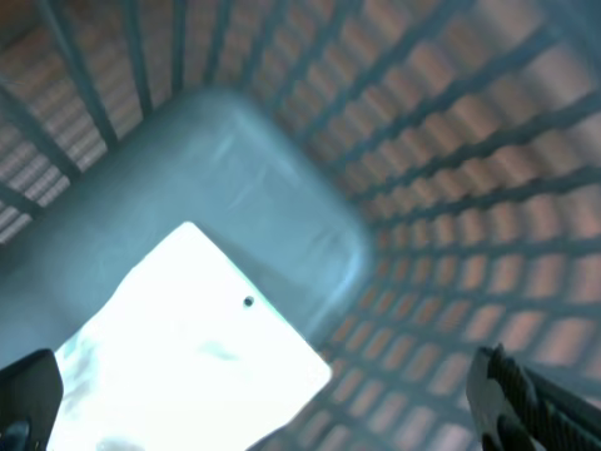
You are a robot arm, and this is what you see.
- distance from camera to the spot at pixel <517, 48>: 17.9 centimetres.
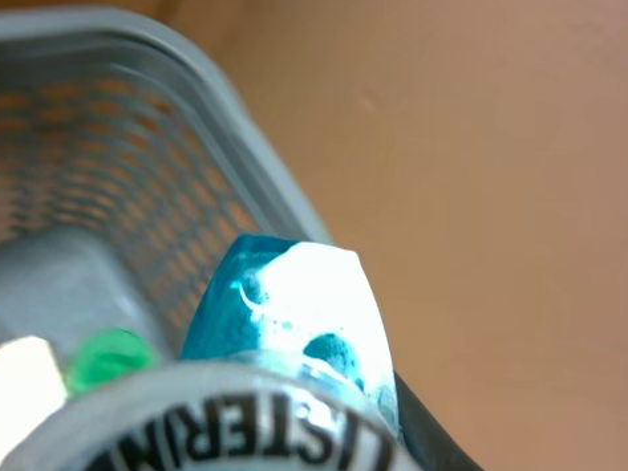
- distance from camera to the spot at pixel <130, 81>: 29.9 centimetres.
